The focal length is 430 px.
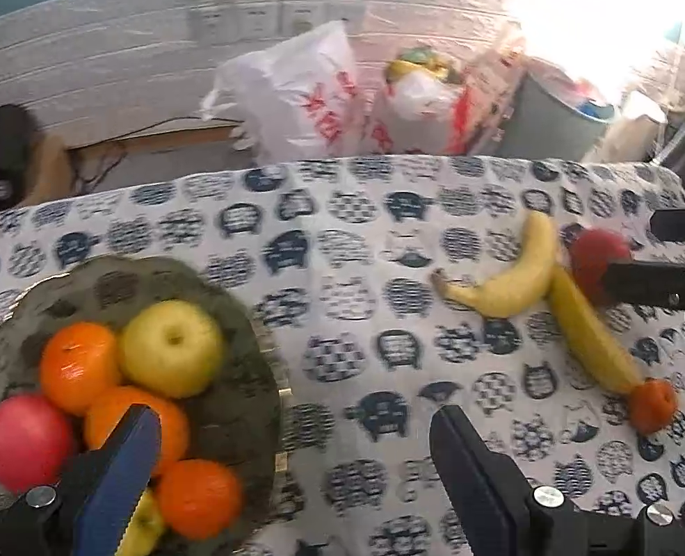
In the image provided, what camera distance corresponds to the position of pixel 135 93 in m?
0.769

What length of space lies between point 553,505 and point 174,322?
217 mm

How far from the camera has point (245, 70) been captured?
0.667m

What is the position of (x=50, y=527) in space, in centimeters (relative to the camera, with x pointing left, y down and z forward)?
(5.4, 4.8, 5.6)

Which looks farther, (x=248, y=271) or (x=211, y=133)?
(x=211, y=133)

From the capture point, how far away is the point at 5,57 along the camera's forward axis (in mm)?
573

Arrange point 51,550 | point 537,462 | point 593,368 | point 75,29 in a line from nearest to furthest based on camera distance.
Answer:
point 51,550
point 537,462
point 593,368
point 75,29

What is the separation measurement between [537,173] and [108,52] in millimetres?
787

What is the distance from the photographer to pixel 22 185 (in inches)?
25.24

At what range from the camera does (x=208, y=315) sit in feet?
0.909

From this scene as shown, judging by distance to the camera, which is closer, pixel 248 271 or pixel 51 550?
pixel 51 550

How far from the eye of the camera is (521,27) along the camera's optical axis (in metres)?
0.737

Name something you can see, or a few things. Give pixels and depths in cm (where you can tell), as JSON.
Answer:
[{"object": "small orange", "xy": [654, 404]}, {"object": "red apple", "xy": [25, 443], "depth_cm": 19.2}, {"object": "cat-print tablecloth", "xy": [366, 314], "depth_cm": 31.1}, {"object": "glass bowl", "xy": [251, 335]}]

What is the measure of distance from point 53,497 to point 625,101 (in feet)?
4.586

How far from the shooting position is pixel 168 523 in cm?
20.0

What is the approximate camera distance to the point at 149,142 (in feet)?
2.896

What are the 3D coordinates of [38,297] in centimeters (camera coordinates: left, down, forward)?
(23.9, 1.3, 27.5)

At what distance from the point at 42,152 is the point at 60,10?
0.323m
